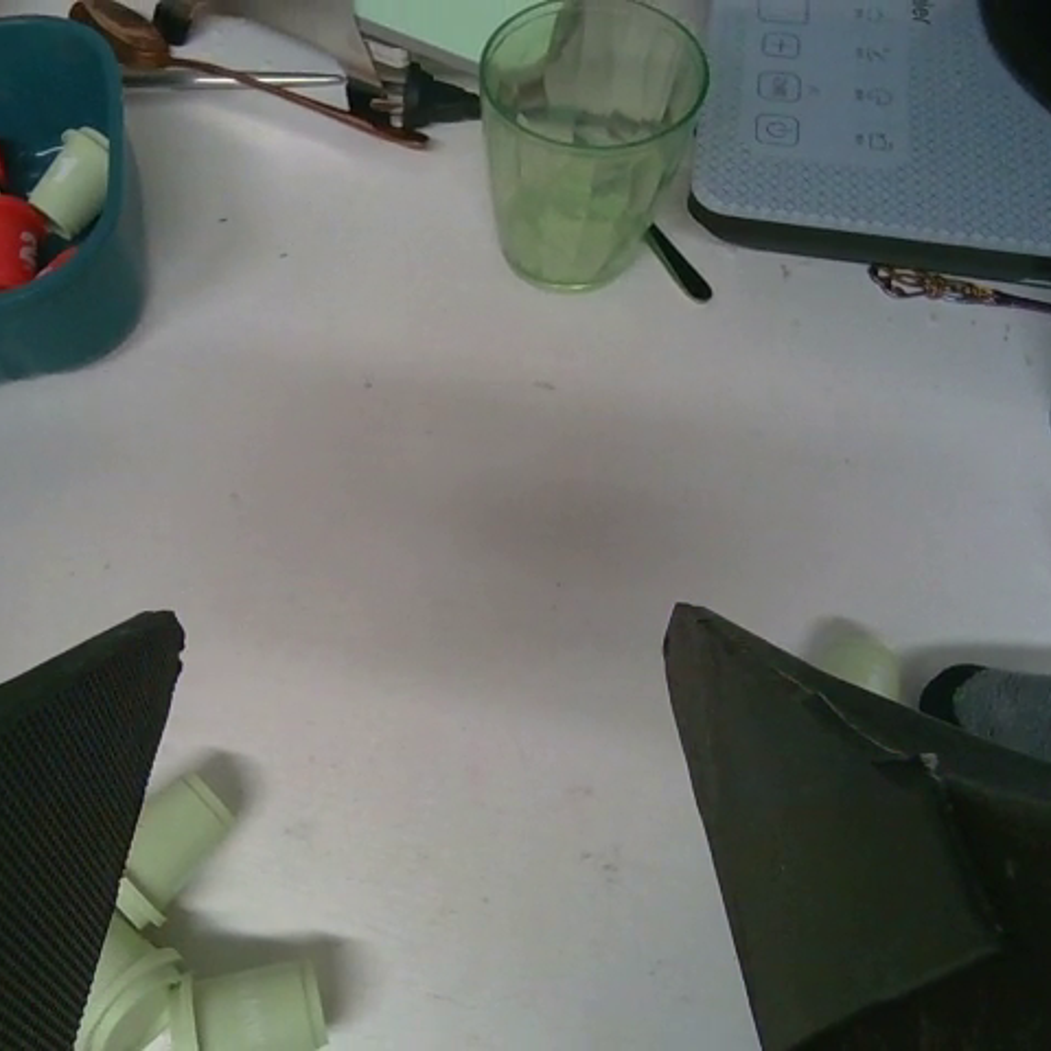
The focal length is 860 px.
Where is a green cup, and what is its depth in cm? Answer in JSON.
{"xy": [594, 86], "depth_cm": 35.3}
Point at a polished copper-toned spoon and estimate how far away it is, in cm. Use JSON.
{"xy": [141, 49], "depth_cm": 44.2}
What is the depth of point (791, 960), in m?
0.099
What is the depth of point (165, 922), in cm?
28.1
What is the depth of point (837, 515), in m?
0.329
